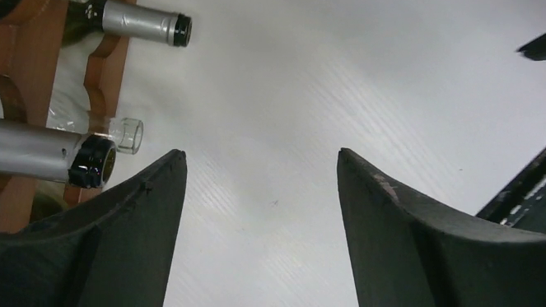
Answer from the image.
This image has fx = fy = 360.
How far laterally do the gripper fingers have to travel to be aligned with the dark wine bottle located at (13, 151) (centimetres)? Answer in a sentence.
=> The left/right displacement of the dark wine bottle located at (13, 151) relative to the tool tip is 12.4 cm left.
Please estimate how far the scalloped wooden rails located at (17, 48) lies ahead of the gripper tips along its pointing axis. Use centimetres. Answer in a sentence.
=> The forward distance from the fingertips along the approach axis to the scalloped wooden rails located at (17, 48) is 6.0 cm.
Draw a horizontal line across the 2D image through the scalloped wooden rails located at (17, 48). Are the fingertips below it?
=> Yes.
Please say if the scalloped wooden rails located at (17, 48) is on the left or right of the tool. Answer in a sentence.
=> In the photo, the scalloped wooden rails located at (17, 48) are found to the left of the gripper.
